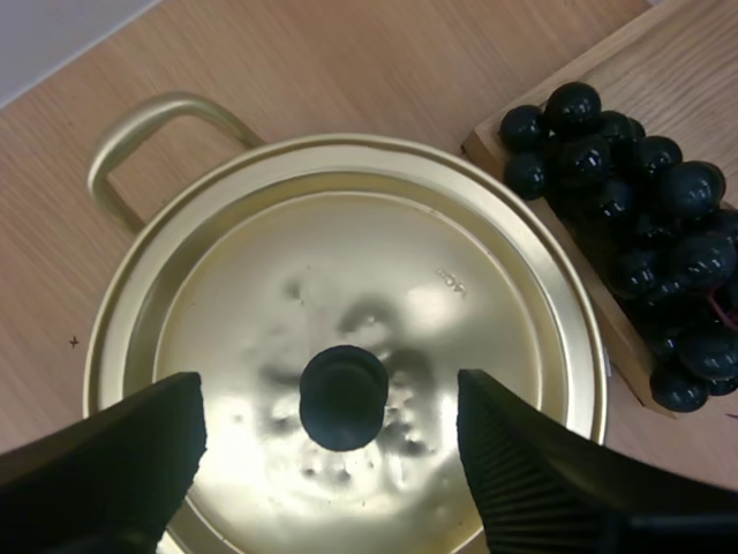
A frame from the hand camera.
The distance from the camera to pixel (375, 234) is 6.1 inches.
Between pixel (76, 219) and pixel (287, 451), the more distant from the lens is pixel (76, 219).
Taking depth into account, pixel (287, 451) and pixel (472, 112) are 7.1 inches apart.
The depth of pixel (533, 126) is 7.3 inches.
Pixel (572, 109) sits 6.8 inches from the camera.
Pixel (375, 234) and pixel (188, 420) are 3.2 inches apart.
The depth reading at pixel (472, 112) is 8.9 inches.
